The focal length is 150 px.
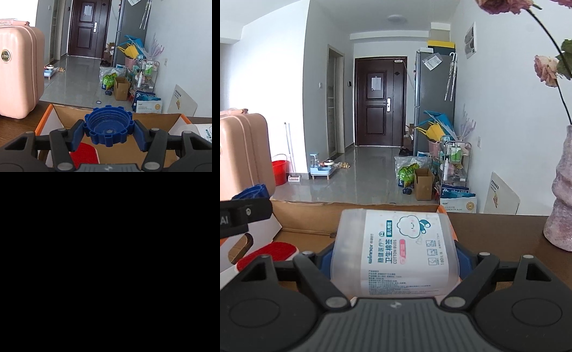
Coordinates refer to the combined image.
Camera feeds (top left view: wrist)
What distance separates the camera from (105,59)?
4.25m

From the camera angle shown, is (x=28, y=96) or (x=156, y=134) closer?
(x=156, y=134)

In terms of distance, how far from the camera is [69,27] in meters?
4.25

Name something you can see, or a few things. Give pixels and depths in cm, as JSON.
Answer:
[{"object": "red-padded white brush", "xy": [84, 155], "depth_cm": 22.8}, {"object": "blue ridged cap", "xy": [108, 125], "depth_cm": 14.8}, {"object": "open cardboard box", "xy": [62, 113], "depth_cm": 33.0}]

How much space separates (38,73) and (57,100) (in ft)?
5.66

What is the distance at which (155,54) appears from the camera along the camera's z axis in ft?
6.66

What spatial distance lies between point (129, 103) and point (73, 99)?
0.80 m

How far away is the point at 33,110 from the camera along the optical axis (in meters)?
0.40

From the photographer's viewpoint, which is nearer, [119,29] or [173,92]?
[173,92]

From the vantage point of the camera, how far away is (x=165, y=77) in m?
1.64

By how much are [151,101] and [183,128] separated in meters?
1.29

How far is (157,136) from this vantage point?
0.305ft

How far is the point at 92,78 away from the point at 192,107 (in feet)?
7.15

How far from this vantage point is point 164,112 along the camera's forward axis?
4.973 feet

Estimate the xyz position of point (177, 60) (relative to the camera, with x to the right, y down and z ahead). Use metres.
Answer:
(0.727, -0.264, 1.380)

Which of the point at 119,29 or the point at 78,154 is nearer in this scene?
the point at 78,154

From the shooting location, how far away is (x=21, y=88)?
301 millimetres

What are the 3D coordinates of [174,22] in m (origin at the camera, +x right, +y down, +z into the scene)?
(0.785, -0.740, 1.468)
